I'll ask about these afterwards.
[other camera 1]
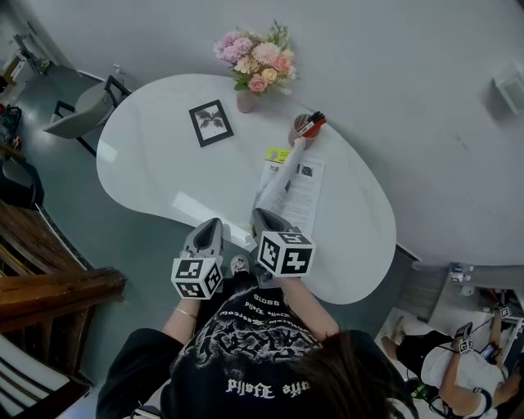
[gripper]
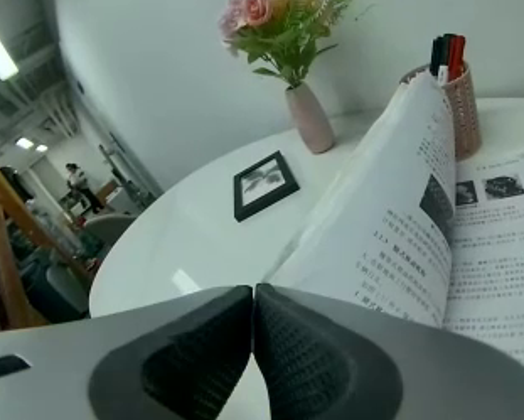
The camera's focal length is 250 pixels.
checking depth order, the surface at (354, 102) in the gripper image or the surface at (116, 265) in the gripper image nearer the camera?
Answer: Between the surface at (354, 102) in the gripper image and the surface at (116, 265) in the gripper image, the one closer to the camera is the surface at (354, 102) in the gripper image.
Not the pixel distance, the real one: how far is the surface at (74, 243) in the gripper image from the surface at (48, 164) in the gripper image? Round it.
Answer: The distance separating the surface at (74, 243) in the gripper image and the surface at (48, 164) in the gripper image is roughly 4 feet.
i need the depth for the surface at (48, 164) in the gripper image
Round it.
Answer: From the lens, the surface at (48, 164) in the gripper image is about 10 feet away.
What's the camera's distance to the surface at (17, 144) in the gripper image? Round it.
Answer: The distance from the camera to the surface at (17, 144) in the gripper image comes out to 9 feet.
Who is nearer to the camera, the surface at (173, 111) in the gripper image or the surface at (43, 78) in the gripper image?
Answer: Of the surface at (173, 111) in the gripper image and the surface at (43, 78) in the gripper image, the shallower in depth is the surface at (173, 111) in the gripper image.
